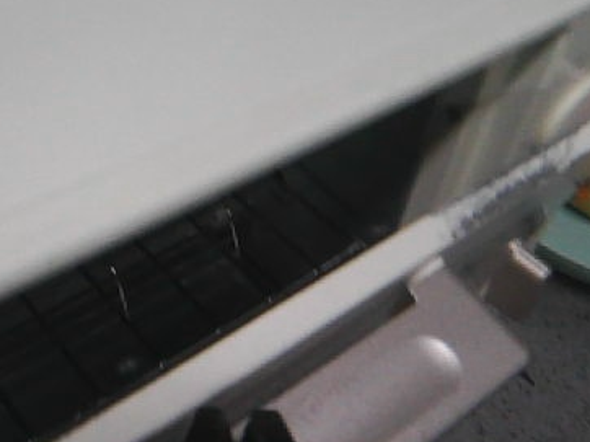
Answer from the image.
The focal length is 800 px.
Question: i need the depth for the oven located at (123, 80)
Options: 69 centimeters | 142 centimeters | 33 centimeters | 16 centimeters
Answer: 16 centimeters

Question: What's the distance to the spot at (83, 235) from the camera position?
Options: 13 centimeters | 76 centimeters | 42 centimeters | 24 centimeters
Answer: 13 centimeters

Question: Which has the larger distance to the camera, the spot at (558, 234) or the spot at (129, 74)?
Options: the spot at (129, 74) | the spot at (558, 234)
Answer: the spot at (558, 234)

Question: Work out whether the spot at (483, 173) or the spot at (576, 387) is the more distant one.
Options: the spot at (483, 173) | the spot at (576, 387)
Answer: the spot at (576, 387)

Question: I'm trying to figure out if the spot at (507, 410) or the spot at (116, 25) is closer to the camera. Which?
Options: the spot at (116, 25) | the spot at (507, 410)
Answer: the spot at (116, 25)

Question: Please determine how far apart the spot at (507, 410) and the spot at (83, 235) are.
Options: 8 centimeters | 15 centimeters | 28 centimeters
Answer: 28 centimeters

